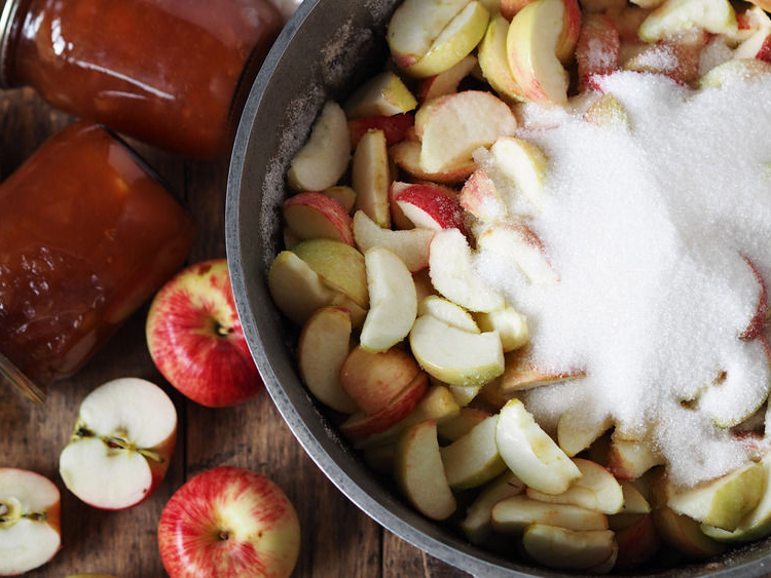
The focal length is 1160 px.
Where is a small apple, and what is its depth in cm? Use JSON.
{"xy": [202, 338], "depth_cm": 55.0}
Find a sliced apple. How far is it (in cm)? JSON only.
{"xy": [326, 356], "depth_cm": 48.4}
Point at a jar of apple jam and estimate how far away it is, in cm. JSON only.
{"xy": [60, 256], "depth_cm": 53.5}
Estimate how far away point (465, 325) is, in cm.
48.8
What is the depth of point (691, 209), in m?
0.48
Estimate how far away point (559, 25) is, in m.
0.50
